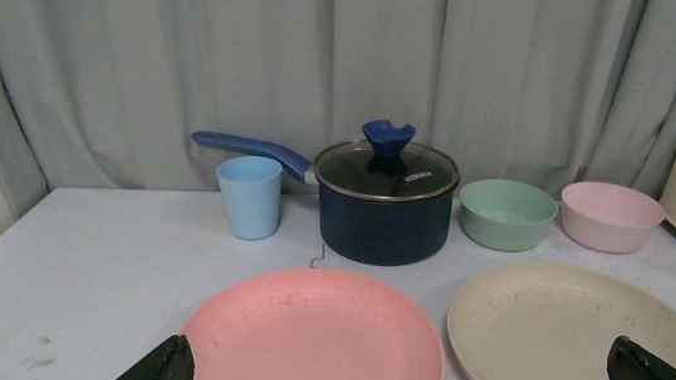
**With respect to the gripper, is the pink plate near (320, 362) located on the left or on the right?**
Left.

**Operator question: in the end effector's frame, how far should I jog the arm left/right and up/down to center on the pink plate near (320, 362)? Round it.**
3 cm left, 25 cm down.

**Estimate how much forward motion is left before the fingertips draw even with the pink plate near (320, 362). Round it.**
Approx. 25 cm.

